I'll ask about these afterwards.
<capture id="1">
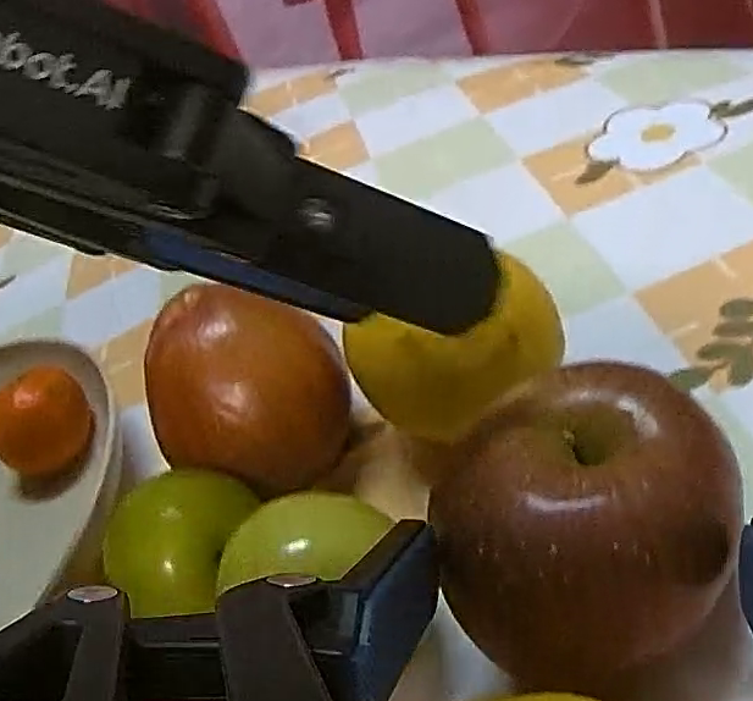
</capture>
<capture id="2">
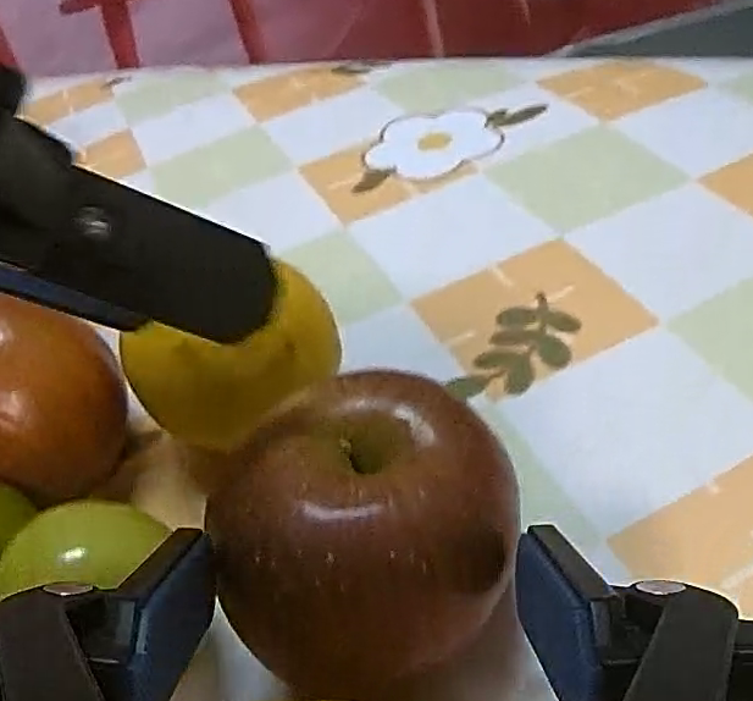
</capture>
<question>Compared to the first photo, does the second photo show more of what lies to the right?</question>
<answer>yes</answer>
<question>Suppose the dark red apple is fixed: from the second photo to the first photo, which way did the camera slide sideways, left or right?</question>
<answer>left</answer>
